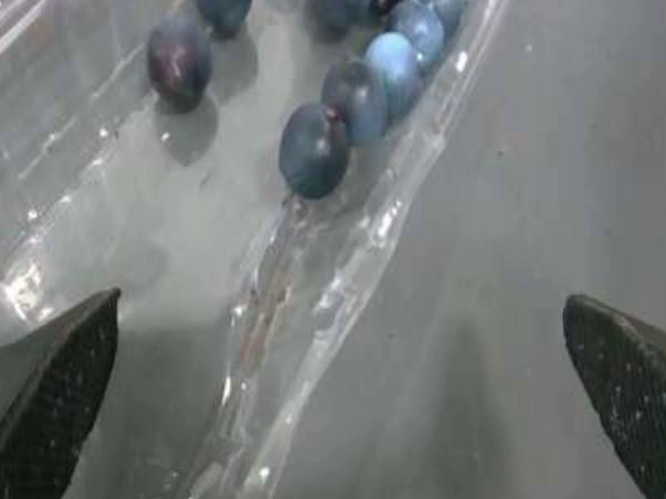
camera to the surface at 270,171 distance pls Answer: 16.2 cm.
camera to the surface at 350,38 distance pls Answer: 19.6 cm.
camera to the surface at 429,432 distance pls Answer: 13.7 cm.
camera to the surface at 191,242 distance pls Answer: 14.5 cm.
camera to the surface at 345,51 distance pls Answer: 19.2 cm.
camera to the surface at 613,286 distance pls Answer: 17.4 cm.
